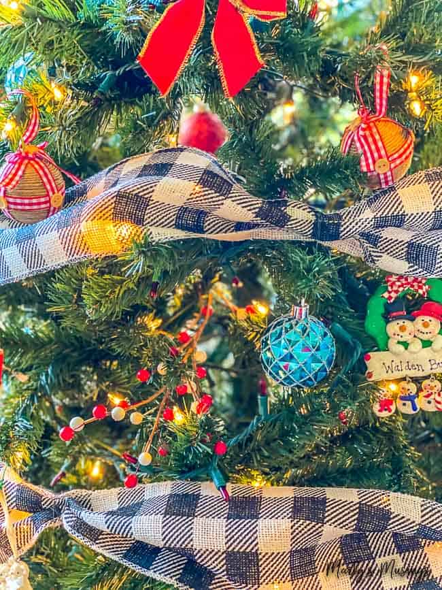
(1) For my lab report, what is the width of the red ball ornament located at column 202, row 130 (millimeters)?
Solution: 50
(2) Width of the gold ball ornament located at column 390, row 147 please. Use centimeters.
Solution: 6.3
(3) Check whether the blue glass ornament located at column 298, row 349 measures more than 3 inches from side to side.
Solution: No.
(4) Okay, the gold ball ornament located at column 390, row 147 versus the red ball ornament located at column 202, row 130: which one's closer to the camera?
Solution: gold ball ornament
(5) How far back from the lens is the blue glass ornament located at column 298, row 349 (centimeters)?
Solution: 84.4
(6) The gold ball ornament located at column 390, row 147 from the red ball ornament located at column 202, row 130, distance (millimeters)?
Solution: 272
